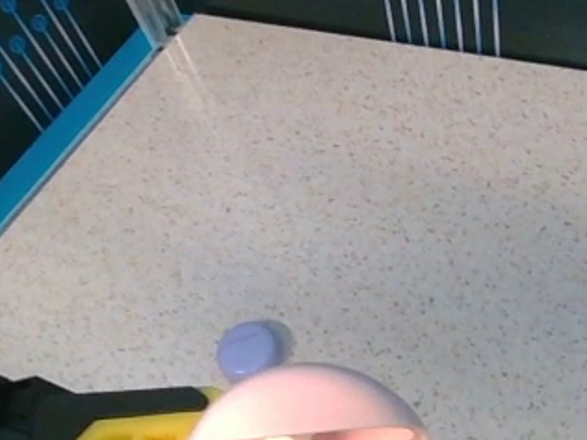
Calculate the distance from the spot at x=485, y=249 to the spot at x=56, y=10. (Unit: inches)
21.4
Calculate the distance from the tabletop at x=571, y=277 to the spot at x=474, y=342. (Unit: inches)
3.4
Calculate the distance from the spot at x=28, y=294 to the spot at x=195, y=52. (Unit: inches)
13.3
Calculate the distance from the spot at x=485, y=348 to the spot at x=272, y=175. (Unit: inches)
10.3
Give me the depth of the spot at x=28, y=294. (Unit: inches)
26.2
Which object, the tabletop at x=571, y=277 or the spot at x=195, y=52, has more distance to the camera?
spot at x=195, y=52
